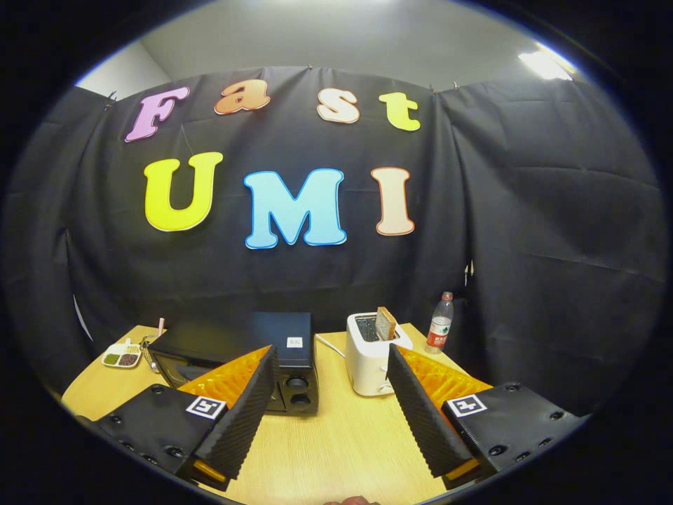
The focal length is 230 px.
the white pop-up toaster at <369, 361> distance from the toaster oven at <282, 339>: 7.2 in
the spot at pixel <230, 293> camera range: 28.2 in
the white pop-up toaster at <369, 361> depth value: 15.9 in
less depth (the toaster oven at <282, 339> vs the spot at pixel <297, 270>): The toaster oven at <282, 339>
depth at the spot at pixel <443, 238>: 34.3 in
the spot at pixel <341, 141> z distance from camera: 30.7 in
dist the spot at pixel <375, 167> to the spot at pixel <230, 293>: 30.1 in
